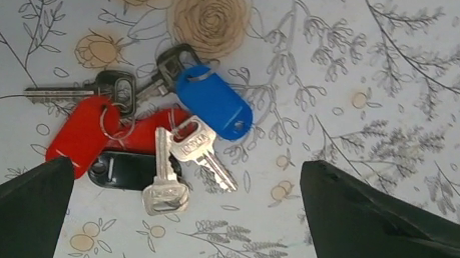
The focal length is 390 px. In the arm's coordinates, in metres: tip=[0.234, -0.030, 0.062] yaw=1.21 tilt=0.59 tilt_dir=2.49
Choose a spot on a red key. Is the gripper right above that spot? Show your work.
Red key: pixel (79, 140)
Where the gripper would land: (168, 126)
Error right in the picture ≈ -0.043 m
Error up in the picture ≈ -0.005 m
Picture right, in the arm's axes = (cos(yaw), sin(yaw)) = (cos(1.21), sin(1.21)) = (0.353, 0.936)
Picture up, in the arm's axes = (-sin(yaw), cos(yaw)) = (-0.936, 0.353)
Move = error right * picture right + error up * picture up = -0.043 * (0.353, 0.936) + (-0.005) * (-0.936, 0.353) = (-0.010, -0.042) m
Goal = tip + move = (0.234, -0.030) + (-0.010, -0.042) = (0.224, -0.072) m
Distance to move = sqrt((-0.010)^2 + (-0.042)^2) = 0.043 m
Lined up (within 0.02 m)? 0.043 >= 0.02, so no
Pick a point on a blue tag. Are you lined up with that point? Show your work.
Blue tag: pixel (208, 97)
Where the gripper would land: (168, 126)
Error right in the picture ≈ 0.020 m
Error up in the picture ≈ 0.014 m
Picture right, in the arm's axes = (cos(yaw), sin(yaw)) = (cos(1.21), sin(1.21)) = (0.353, 0.936)
Picture up, in the arm's axes = (-sin(yaw), cos(yaw)) = (-0.936, 0.353)
Move = error right * picture right + error up * picture up = 0.020 * (0.353, 0.936) + 0.014 * (-0.936, 0.353) = (-0.006, 0.024) m
Goal = tip + move = (0.234, -0.030) + (-0.006, 0.024) = (0.228, -0.006) m
Distance to move = sqrt((-0.006)^2 + 0.024^2) = 0.025 m
Lined up (within 0.02 m)? 0.025 >= 0.02, so no
